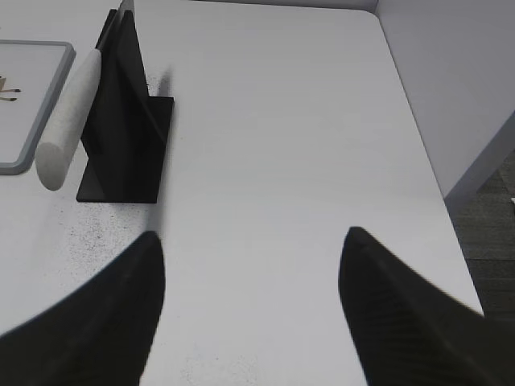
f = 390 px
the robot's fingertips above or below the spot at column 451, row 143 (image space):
below
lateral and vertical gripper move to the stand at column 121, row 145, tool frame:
122 millimeters to the left; 53 millimeters down
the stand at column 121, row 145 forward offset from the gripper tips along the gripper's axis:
258 millimeters
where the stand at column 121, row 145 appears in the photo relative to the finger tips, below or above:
above
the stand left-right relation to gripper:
left
